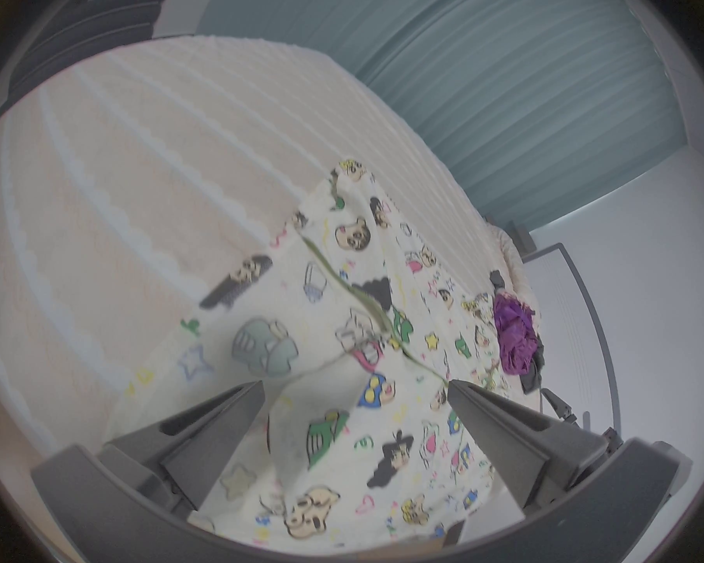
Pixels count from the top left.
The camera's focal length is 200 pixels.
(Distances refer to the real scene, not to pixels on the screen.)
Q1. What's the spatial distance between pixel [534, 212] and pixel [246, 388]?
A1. 213.1cm.

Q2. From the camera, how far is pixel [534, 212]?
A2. 131.2cm.

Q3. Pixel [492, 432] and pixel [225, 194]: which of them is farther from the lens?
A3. Pixel [225, 194].

